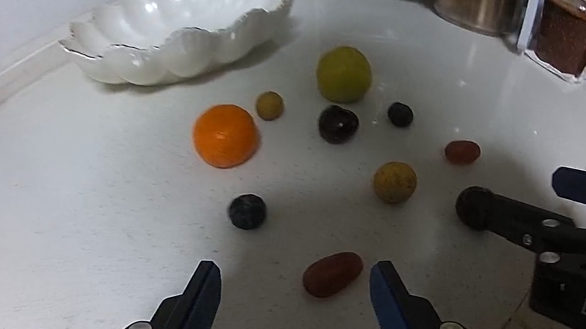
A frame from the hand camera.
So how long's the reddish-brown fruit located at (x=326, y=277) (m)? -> 0.032 m
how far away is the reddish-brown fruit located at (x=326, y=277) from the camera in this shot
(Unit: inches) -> 6.1 in
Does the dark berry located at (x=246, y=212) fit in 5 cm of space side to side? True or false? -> true
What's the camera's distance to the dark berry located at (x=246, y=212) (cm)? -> 18.5 cm
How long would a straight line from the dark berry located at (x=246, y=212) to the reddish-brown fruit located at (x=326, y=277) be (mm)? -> 60 mm
